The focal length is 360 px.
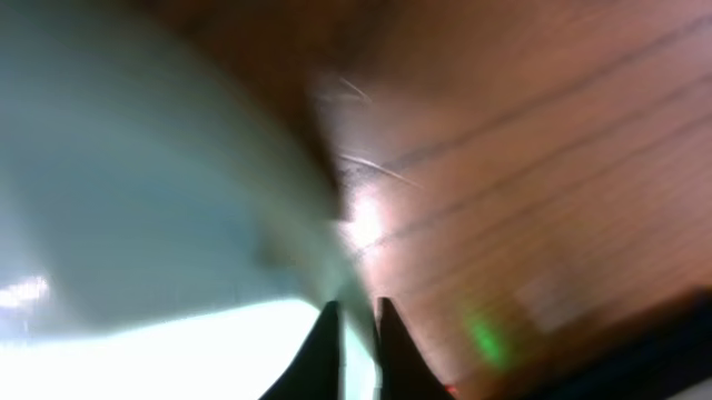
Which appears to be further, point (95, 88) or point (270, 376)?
point (270, 376)

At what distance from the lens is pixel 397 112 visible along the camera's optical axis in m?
0.099

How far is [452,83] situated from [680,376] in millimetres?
183

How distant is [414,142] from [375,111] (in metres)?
0.015

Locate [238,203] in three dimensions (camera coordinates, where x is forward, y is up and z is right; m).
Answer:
(0.103, -0.002, -0.033)

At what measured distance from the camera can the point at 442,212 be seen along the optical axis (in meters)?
0.118

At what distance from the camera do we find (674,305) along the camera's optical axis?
0.169 meters

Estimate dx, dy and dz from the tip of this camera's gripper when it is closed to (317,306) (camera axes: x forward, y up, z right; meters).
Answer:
(0.032, -0.003, -0.012)

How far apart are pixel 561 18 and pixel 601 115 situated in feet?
0.116

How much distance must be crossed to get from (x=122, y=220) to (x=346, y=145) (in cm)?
6.5

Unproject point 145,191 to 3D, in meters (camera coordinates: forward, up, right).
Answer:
(0.096, 0.002, -0.056)

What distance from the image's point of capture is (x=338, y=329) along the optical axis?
0.084m

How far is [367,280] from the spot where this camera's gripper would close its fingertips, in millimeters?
32

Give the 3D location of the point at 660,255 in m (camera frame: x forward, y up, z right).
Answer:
(0.150, -0.024, 0.129)

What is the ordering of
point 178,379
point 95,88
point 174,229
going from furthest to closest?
point 178,379 > point 174,229 > point 95,88

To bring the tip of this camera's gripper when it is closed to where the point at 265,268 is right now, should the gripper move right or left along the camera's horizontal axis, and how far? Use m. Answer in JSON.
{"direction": "left", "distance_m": 0.028}

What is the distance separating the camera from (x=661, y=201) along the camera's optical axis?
0.442ft

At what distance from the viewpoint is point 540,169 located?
117 mm

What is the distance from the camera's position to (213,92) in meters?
0.088

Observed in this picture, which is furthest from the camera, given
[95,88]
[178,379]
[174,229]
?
[178,379]

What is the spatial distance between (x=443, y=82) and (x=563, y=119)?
0.140 ft

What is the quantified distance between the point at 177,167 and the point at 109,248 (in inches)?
1.30

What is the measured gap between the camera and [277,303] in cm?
12.3

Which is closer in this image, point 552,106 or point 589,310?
point 552,106

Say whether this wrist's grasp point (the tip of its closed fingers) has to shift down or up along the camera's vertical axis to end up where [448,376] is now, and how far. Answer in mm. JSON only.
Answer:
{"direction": "down", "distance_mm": 45}

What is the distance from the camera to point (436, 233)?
12.2cm

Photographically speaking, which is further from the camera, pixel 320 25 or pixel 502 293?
pixel 502 293
